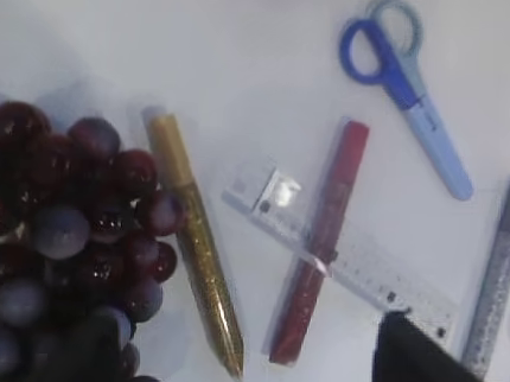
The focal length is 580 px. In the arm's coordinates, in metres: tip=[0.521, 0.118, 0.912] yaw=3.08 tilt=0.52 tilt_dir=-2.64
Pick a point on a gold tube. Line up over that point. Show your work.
Gold tube: pixel (196, 239)
Where the gripper would land: (123, 262)
Error right in the image ≈ 0.042 m
Error up in the image ≈ 0.001 m
Image right, in the arm's axes = (cos(yaw), sin(yaw)) = (cos(3.08), sin(3.08)) = (-0.998, 0.062)
Image up, in the arm's axes = (-sin(yaw), cos(yaw)) = (-0.062, -0.998)
Move = error right × image right + error up × image up = 0.042 × (-0.998, 0.062) + 0.001 × (-0.062, -0.998) = (-0.042, 0.002) m
Target = tip + move = (0.521, 0.118) + (-0.042, 0.002) = (0.479, 0.120) m
Length of the move = √((-0.042)² + 0.002²) = 0.042 m
Lined up before the move (within 0.02 m)? 0.042 ≥ 0.02, so no
